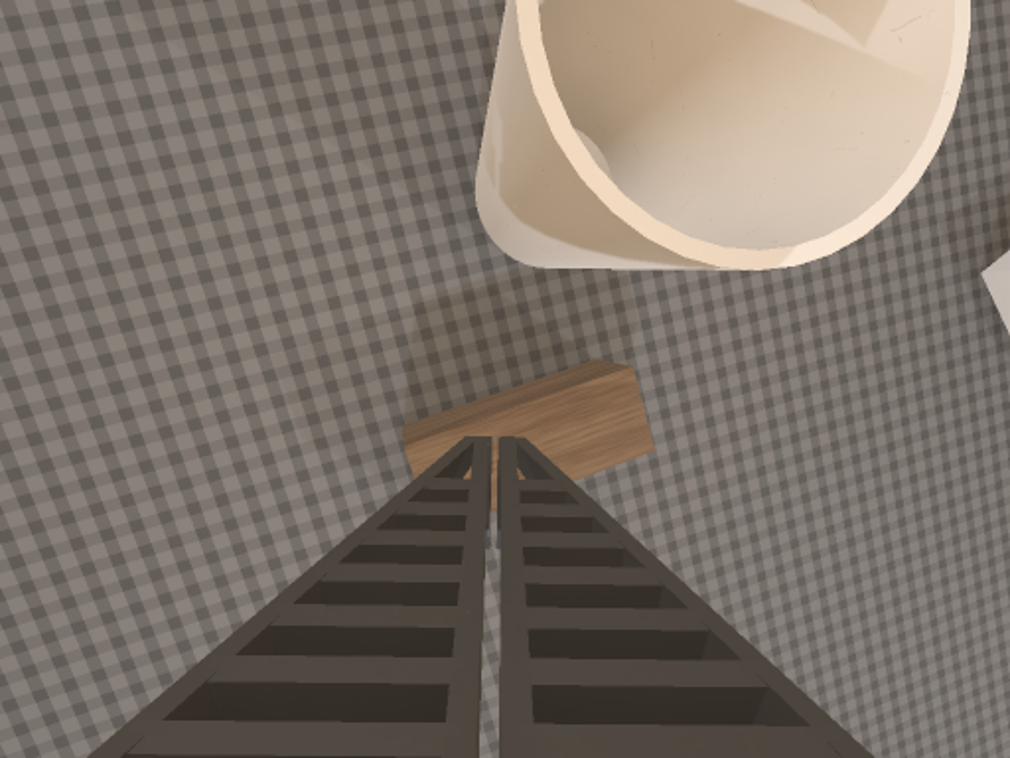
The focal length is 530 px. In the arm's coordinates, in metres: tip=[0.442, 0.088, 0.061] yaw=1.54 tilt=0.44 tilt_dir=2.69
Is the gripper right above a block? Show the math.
Block: at (553, 415)
Spot straight below the gripper: (447, 386)
Offset right in the picture: about 0.029 m
Offset up in the picture: about -0.005 m
Picture right, in the arm's axes = (cos(yaw), sin(yaw)) = (cos(1.54), sin(1.54)) = (0.031, 1.000)
Picture up, in the arm's axes = (-sin(yaw), cos(yaw)) = (-1.000, 0.031)
Move = offset right * picture right + offset up * picture up = 0.029 * (0.031, 1.000) + (-0.005) * (-1.000, 0.031) = (0.006, 0.029) m
Goal = tip + move = (0.442, 0.088) + (0.006, 0.029) = (0.448, 0.117) m
Distance to move = sqrt(0.006^2 + 0.029^2) = 0.030 m
Lined up (within 0.02 m)? 0.030 >= 0.02, so no
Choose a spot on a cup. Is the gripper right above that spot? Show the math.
Cup: at (711, 127)
Spot straight below the gripper: (447, 386)
Offset right in the picture: about 0.063 m
Offset up in the picture: about 0.074 m
Picture right, in the arm's axes = (cos(yaw), sin(yaw)) = (cos(1.54), sin(1.54)) = (0.031, 1.000)
Picture up, in the arm's axes = (-sin(yaw), cos(yaw)) = (-1.000, 0.031)
Move = offset right * picture right + offset up * picture up = 0.063 * (0.031, 1.000) + 0.074 * (-1.000, 0.031) = (-0.072, 0.065) m
Goal = tip + move = (0.442, 0.088) + (-0.072, 0.065) = (0.370, 0.153) m
Distance to move = sqrt((-0.072)^2 + 0.065^2) = 0.097 m
Lined up (within 0.02 m)? 0.097 >= 0.02, so no
